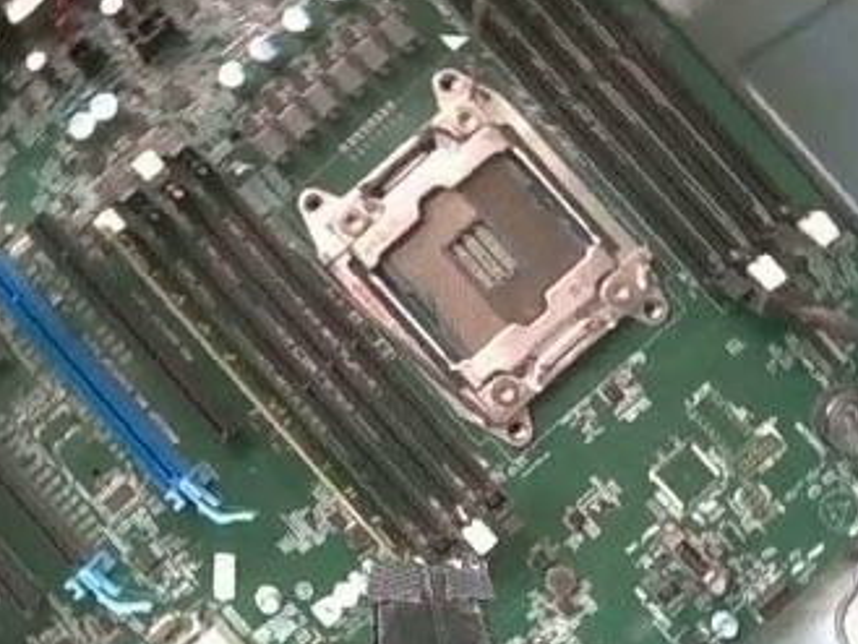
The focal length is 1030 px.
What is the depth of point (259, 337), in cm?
31.7
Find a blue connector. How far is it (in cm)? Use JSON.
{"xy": [186, 483], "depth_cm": 30.7}
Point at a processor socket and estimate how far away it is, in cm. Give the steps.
Location: (475, 248)
Edges: (389, 157), (578, 358)
Size in pixels = sqrt((578 - 389)^2 + (358 - 157)^2) = 276 px
Actual size ≈ 8.5 cm
Distance = focal length * actual size / size in pixels = 1030 * 8.5 / 276 = 31.7 cm
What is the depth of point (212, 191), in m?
0.318
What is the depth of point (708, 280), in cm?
31.4
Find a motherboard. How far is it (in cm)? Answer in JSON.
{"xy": [358, 243], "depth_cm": 31.6}
